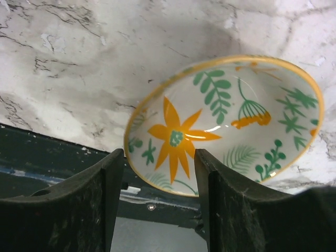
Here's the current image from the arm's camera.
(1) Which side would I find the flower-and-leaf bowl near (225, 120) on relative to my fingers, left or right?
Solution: Right.
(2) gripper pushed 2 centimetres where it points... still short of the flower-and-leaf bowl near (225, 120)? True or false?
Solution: True.
